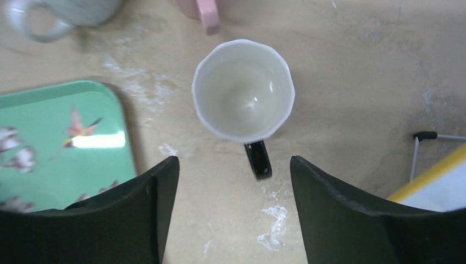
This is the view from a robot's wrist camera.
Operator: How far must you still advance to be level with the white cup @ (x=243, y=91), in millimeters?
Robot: 85
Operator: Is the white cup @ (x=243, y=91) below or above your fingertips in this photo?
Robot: Above.
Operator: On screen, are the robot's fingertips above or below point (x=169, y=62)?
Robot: Below.
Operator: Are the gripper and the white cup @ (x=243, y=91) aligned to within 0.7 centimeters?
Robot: No.
